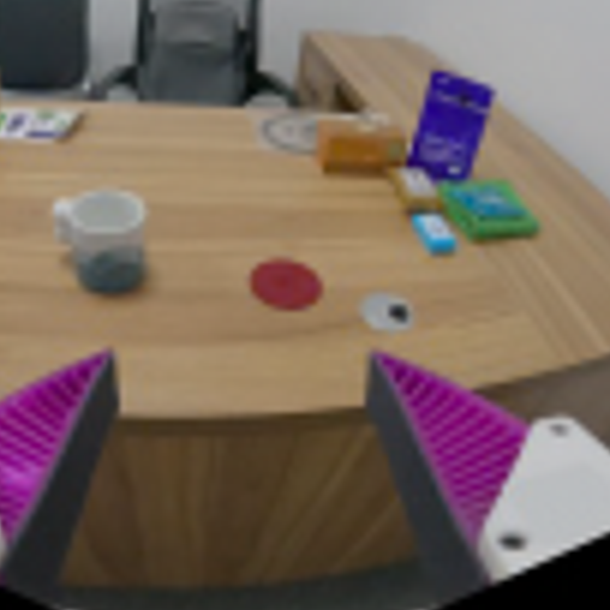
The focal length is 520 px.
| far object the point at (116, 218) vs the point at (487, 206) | The point at (487, 206). |
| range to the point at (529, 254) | 80.7 cm. |
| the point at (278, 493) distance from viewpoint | 67.6 cm. |
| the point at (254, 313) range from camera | 61.8 cm. |
